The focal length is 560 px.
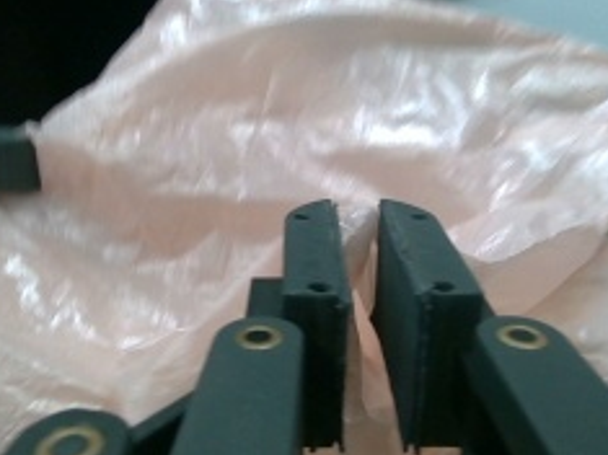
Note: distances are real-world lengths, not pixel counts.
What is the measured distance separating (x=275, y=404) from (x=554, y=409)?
2.9 centimetres

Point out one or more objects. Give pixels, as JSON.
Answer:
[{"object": "bag", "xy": [340, 68]}]

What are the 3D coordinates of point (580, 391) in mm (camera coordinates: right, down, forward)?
(30, 18, 60)

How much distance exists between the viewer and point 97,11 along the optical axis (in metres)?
1.333

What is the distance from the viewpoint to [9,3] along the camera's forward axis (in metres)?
1.199

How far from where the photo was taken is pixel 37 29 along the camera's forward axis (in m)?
1.254

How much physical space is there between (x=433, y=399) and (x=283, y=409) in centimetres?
3.2

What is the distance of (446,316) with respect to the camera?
0.255 ft

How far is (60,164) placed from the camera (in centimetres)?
21.3

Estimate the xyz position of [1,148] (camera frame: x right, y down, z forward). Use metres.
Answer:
(-0.118, -0.031, 0.218)

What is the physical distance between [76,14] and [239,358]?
1.440 meters

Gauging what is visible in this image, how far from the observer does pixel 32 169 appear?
0.716 feet

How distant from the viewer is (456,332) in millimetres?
78

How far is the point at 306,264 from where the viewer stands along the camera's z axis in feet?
0.282
